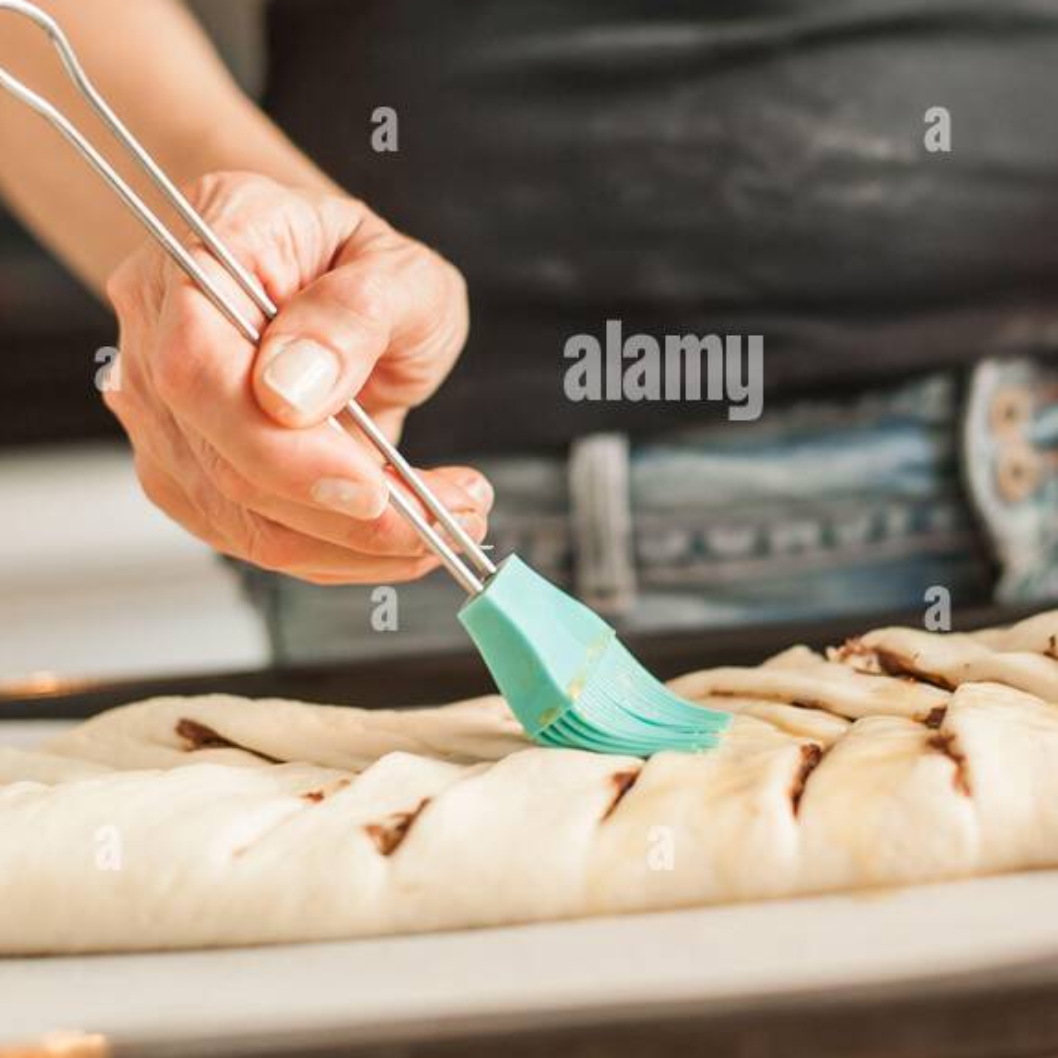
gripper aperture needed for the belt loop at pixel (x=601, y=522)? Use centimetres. 1.4 cm
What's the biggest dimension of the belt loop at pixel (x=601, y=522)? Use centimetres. 4.7 cm
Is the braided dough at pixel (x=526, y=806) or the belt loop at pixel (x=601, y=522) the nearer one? the braided dough
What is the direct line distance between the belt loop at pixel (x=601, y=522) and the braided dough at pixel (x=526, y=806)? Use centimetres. 19.6 cm
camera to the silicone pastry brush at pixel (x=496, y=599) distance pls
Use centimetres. 69.6 cm
